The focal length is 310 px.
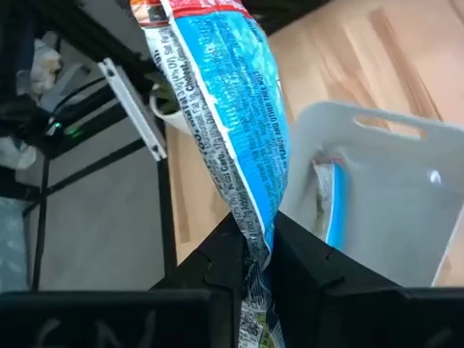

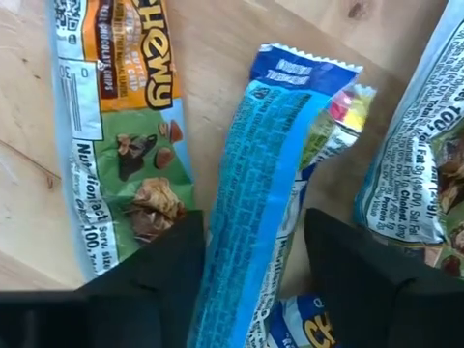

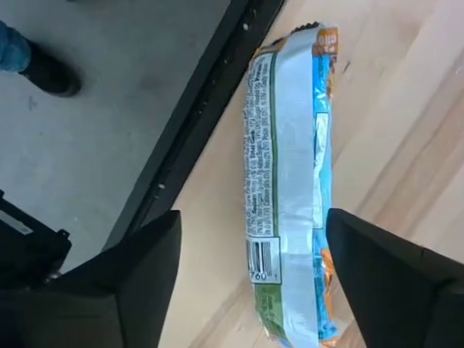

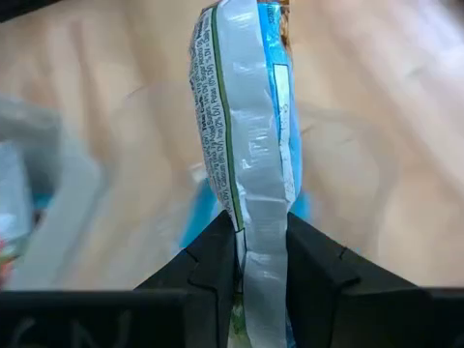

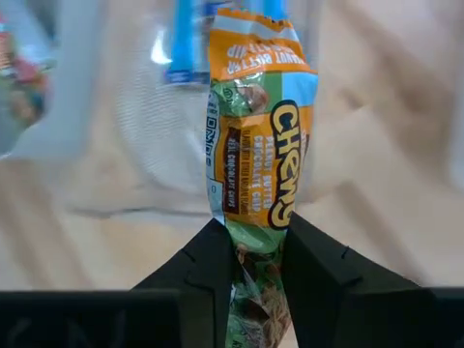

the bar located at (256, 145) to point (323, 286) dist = 36 mm.
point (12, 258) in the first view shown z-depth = 1868 mm.
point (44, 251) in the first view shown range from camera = 1914 mm.
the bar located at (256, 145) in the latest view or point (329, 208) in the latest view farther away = Point (329, 208) in the latest view.
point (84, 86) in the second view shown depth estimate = 94 mm.
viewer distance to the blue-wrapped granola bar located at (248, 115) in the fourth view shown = 89 mm.
